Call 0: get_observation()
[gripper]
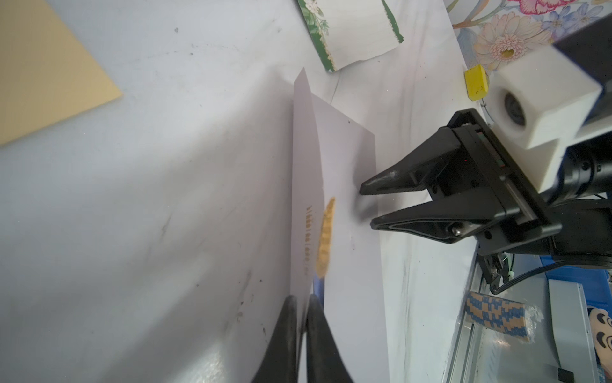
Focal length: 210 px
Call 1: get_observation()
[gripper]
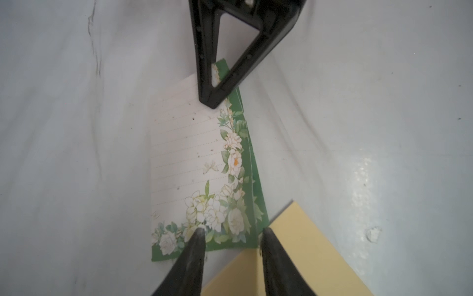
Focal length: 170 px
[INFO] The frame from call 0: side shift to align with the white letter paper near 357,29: Right by 61 mm
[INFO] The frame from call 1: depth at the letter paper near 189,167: 133 mm
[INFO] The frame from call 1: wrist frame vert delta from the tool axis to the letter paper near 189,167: Up by 13 mm
